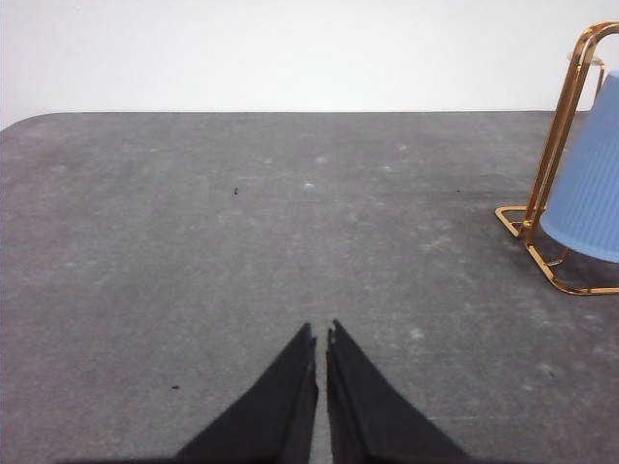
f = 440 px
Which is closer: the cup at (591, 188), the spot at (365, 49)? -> The cup at (591, 188) is nearer the lens.
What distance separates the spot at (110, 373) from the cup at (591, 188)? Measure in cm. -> Estimated: 32 cm.
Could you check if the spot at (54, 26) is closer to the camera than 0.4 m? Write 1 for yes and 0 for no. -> 0
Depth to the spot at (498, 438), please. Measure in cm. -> It's 23 cm away.
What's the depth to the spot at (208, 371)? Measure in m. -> Estimated at 0.26 m.
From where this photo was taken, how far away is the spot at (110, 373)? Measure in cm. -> 27 cm, roughly.
